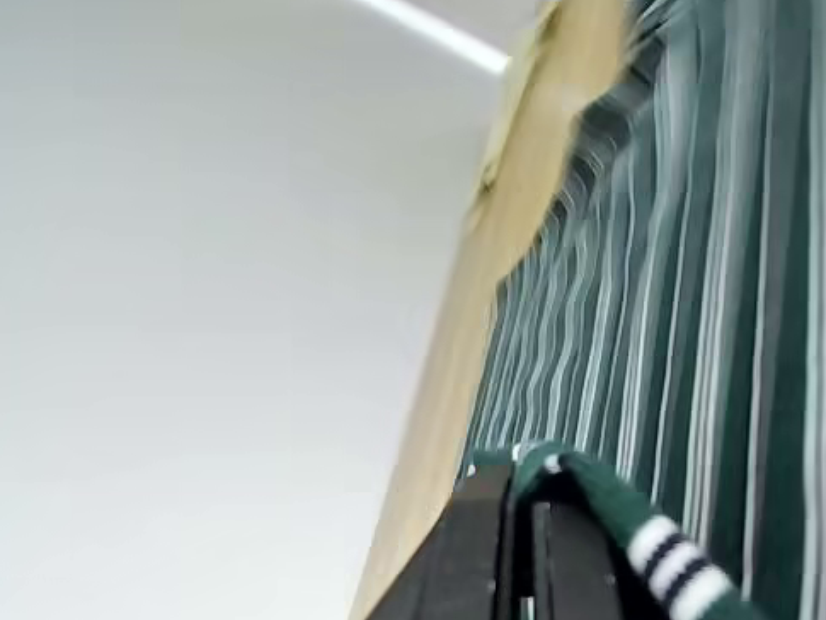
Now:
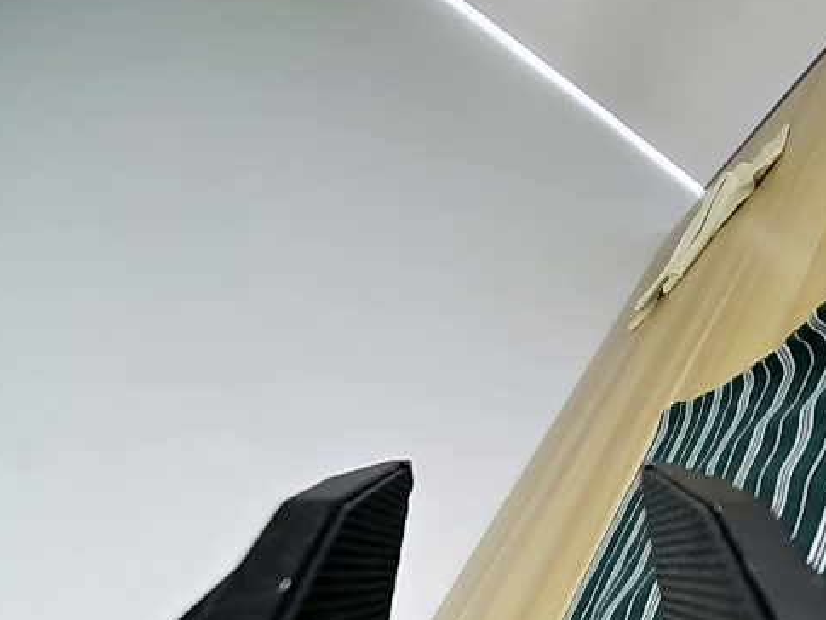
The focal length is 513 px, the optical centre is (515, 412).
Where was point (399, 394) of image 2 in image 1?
[254, 371]
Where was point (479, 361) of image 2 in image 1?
[332, 314]
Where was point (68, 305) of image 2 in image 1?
out of view
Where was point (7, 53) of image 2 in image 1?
out of view
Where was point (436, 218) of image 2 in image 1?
[233, 171]
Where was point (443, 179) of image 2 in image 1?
[227, 125]
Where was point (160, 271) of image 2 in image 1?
out of view
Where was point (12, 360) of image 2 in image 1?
out of view
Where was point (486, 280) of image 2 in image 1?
[312, 226]
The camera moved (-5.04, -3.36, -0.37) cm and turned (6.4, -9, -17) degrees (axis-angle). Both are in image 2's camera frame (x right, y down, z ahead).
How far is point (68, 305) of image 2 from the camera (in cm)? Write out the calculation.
In image 1: out of view, so can't triangulate
Depth by eye ≈ 64.3 cm
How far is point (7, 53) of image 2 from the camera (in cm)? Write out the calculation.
In image 1: out of view, so can't triangulate
Depth by eye ≈ 71.6 cm
